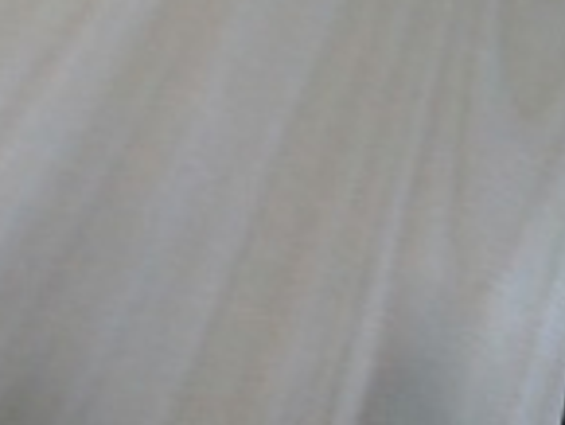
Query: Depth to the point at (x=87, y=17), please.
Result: roughly 15.5 centimetres
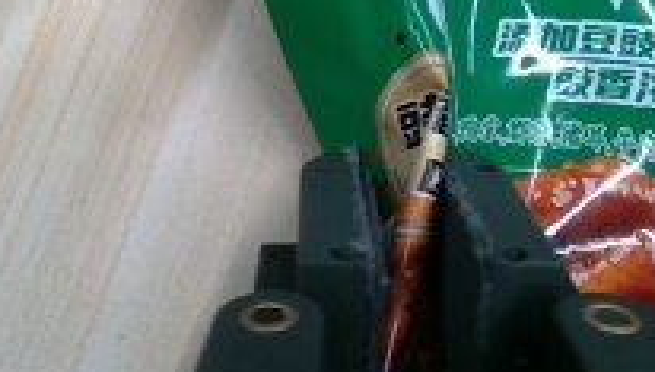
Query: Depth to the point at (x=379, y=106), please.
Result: roughly 10.0 centimetres
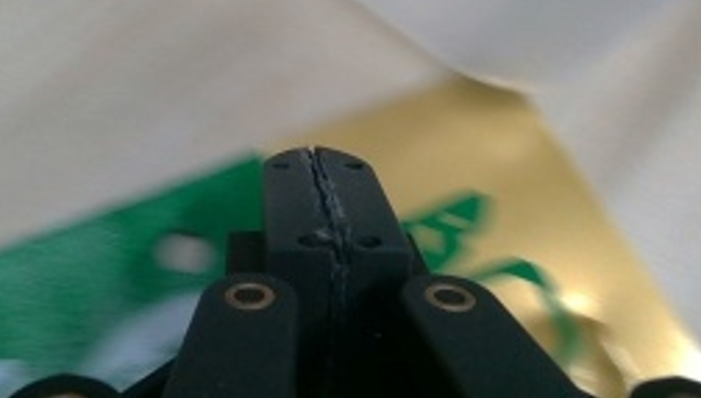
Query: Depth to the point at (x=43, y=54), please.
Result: roughly 12.0 centimetres
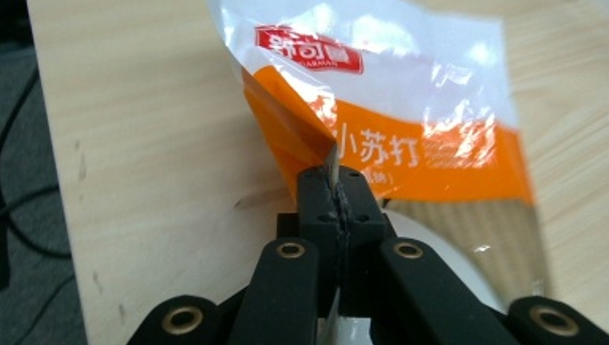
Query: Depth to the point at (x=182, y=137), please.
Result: roughly 16.4 centimetres
